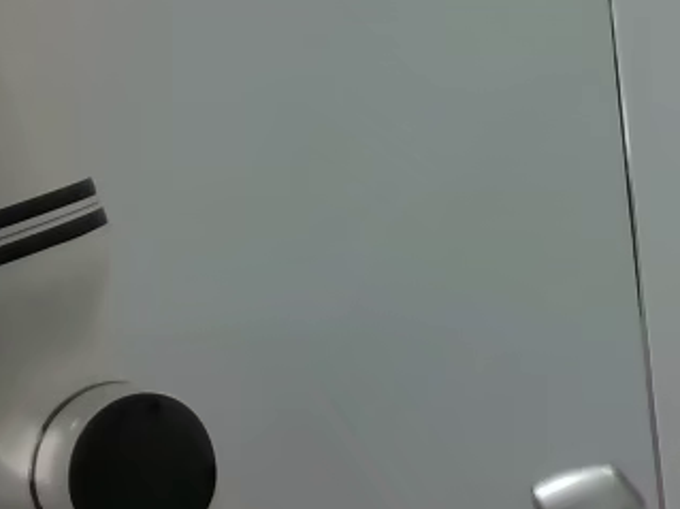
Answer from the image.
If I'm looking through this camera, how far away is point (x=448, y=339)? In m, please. 0.877 metres
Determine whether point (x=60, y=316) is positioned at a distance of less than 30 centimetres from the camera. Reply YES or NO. NO
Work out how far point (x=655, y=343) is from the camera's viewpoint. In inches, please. 34.0 inches
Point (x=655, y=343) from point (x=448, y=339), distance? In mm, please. 140 millimetres
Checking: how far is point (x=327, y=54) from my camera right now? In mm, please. 907 millimetres
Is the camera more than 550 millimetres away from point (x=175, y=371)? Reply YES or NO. YES
